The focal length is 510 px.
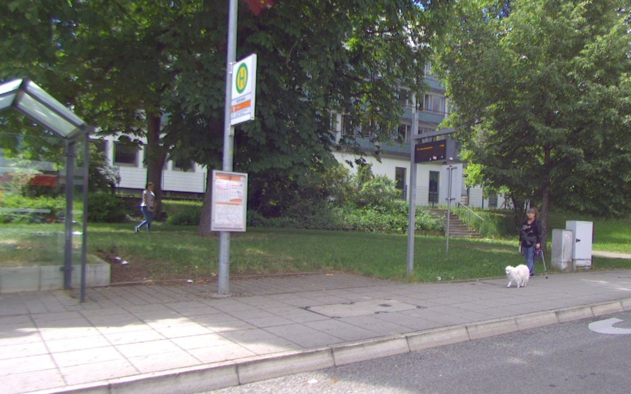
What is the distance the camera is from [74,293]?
786cm

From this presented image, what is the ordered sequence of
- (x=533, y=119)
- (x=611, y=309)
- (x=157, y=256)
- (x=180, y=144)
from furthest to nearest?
1. (x=533, y=119)
2. (x=180, y=144)
3. (x=157, y=256)
4. (x=611, y=309)

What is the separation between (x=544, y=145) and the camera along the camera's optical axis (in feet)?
57.3

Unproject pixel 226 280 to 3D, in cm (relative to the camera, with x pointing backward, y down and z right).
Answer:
(-940, 148, -161)

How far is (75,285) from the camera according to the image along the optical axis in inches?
335

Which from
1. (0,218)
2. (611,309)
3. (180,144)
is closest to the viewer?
(611,309)

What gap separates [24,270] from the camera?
819 cm

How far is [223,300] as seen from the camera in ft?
24.1

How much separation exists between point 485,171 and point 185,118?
9205 millimetres

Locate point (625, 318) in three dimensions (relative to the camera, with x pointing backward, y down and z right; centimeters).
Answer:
(-726, 178, 473)

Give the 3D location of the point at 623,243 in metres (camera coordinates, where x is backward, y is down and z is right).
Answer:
(-22.38, 2.07, 14.37)

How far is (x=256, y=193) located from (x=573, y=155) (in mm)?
17283

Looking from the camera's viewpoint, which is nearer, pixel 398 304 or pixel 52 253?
pixel 398 304

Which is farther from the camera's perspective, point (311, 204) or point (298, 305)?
point (311, 204)

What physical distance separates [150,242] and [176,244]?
0.55m

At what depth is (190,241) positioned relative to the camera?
12.6m

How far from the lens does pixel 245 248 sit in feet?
39.7

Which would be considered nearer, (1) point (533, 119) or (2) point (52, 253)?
(2) point (52, 253)

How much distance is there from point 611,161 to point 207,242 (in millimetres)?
10952

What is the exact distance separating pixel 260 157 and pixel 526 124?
7904 mm

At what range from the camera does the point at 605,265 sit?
1358 centimetres

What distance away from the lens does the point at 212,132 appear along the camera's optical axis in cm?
1372

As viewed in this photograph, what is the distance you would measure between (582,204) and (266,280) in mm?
9746
